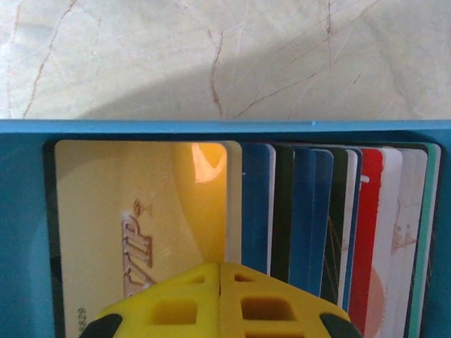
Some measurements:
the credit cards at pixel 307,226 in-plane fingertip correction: 28 mm to the right / 9 mm up
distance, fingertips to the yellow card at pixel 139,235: 28 mm
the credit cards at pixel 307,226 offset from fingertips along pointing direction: 15 mm
